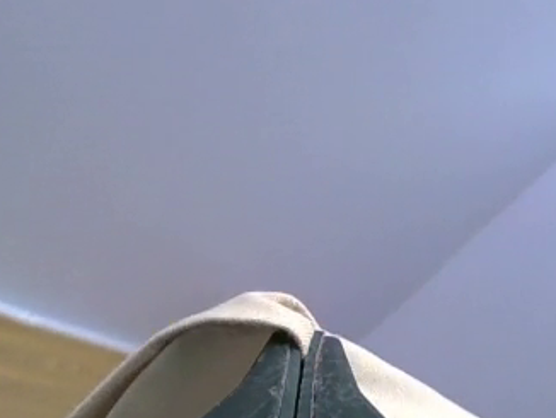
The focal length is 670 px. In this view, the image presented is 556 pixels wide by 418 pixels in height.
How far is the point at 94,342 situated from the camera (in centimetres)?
99.6

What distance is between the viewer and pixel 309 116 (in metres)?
0.888

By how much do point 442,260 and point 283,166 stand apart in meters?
0.395

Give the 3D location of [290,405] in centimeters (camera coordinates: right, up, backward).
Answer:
(0.2, -2.9, -9.8)

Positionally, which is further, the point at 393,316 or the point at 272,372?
the point at 393,316

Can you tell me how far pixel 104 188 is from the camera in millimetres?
871

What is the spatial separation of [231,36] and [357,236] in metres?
0.405

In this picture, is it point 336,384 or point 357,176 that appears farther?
point 357,176

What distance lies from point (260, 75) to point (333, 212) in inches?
10.54

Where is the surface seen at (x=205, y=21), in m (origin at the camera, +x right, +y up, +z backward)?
(-0.078, 0.205, -0.766)

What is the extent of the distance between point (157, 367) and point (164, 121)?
0.686m

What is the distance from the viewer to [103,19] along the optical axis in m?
0.733

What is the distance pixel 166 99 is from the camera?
814 mm

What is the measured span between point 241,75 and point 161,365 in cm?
67.9

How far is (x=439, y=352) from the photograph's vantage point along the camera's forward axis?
1.121 meters

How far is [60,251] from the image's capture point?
0.914m

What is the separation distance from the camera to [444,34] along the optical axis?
0.865 m

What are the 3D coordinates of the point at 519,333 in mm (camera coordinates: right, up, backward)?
(389, -200, -1034)

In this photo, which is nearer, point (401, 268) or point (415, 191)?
point (415, 191)

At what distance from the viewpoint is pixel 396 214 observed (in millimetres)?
1056

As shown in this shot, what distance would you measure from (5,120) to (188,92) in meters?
0.204

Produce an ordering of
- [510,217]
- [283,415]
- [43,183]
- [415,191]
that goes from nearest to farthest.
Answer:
[283,415]
[43,183]
[415,191]
[510,217]

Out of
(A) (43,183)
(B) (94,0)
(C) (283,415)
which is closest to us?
(C) (283,415)
